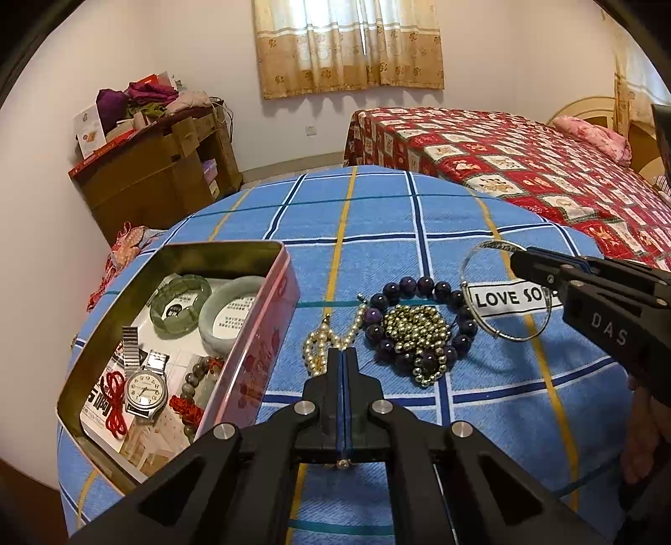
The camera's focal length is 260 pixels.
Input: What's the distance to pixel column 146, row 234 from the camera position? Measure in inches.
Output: Roughly 37.0 in.
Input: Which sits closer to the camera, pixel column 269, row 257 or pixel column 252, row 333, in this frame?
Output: Pixel column 252, row 333.
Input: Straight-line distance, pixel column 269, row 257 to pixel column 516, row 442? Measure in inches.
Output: Roughly 8.6 in.
